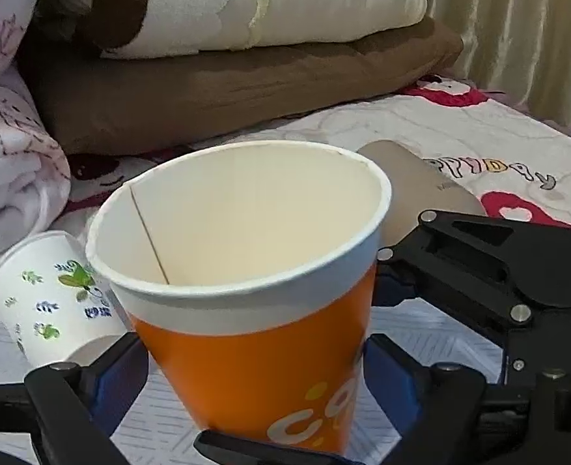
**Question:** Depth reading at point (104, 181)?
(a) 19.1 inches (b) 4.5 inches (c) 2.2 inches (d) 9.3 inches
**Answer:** a

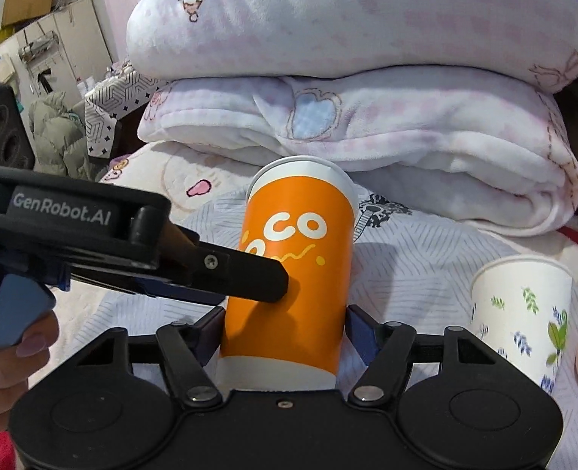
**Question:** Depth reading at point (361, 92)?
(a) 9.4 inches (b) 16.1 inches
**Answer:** a

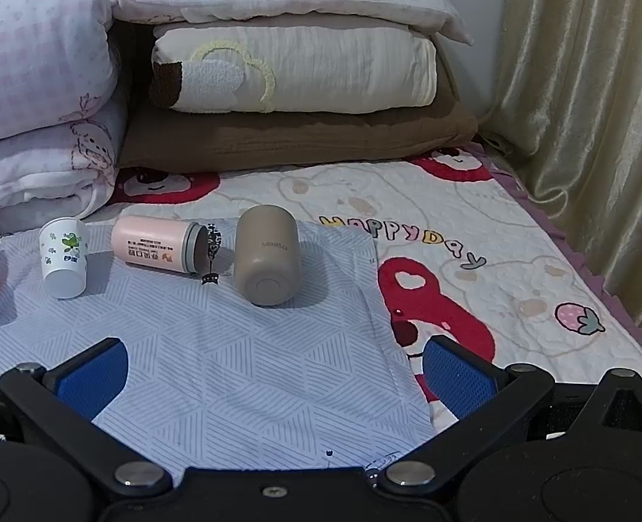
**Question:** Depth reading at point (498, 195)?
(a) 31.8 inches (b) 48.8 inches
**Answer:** a

